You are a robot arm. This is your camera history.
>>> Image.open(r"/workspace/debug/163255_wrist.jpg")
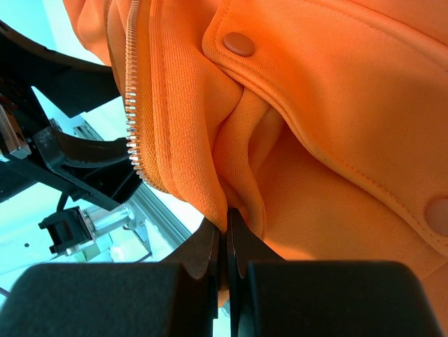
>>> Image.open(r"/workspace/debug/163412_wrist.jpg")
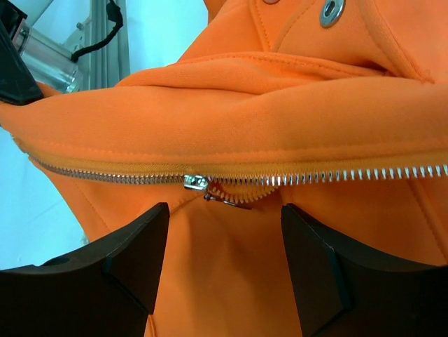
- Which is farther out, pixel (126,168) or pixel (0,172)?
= pixel (0,172)
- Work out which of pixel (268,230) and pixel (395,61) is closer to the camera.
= pixel (395,61)
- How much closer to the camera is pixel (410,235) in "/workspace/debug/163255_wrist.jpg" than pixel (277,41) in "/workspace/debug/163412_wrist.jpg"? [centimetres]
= 3.7
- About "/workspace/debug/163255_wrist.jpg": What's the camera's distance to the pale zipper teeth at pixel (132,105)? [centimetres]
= 11.5
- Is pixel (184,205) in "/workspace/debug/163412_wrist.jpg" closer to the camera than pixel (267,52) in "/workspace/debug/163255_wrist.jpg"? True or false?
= false
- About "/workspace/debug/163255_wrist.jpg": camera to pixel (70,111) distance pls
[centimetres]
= 24.2
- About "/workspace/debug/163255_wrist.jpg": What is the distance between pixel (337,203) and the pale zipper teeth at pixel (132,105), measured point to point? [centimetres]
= 11.0
